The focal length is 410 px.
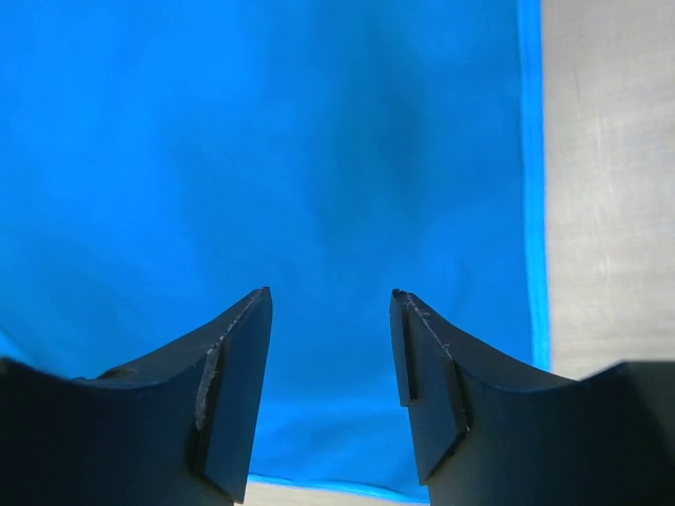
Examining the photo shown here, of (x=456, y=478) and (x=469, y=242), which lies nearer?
(x=456, y=478)

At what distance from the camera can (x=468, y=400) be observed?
0.07 metres

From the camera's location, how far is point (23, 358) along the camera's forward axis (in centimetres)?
32.6

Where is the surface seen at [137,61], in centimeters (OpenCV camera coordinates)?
(-10.3, -9.7, 20.9)

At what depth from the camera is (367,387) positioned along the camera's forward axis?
24.8 cm

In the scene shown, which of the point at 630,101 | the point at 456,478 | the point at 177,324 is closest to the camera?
the point at 456,478

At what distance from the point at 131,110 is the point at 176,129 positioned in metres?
0.03

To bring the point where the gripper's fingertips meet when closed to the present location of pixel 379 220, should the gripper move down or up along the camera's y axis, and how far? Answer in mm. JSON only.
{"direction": "up", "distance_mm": 34}

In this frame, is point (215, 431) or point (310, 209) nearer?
point (215, 431)

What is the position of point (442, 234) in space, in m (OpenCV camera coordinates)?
(0.050, -0.009, 0.201)

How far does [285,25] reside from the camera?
18.4 cm

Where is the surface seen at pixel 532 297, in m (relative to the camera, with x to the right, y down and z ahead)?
(0.095, 0.022, 0.202)

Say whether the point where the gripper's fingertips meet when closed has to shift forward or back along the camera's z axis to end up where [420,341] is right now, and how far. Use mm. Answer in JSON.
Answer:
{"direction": "back", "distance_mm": 40}

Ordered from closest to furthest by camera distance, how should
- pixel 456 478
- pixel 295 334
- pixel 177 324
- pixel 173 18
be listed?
1. pixel 456 478
2. pixel 173 18
3. pixel 295 334
4. pixel 177 324

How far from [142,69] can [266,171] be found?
0.268ft

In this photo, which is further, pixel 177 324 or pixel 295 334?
pixel 177 324

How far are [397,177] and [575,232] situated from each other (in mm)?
84

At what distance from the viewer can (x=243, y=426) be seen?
0.364 feet

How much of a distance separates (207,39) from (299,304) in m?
0.14

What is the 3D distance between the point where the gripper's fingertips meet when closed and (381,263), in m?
0.07

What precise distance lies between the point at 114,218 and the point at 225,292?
82 mm

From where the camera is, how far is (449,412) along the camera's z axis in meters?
0.08

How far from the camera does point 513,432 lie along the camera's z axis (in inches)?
2.08

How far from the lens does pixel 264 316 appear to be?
13.7cm

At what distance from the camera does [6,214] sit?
0.893 ft

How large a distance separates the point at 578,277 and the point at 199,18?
8.50 inches

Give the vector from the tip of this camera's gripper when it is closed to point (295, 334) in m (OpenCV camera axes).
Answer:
(-0.023, 0.031, 0.098)
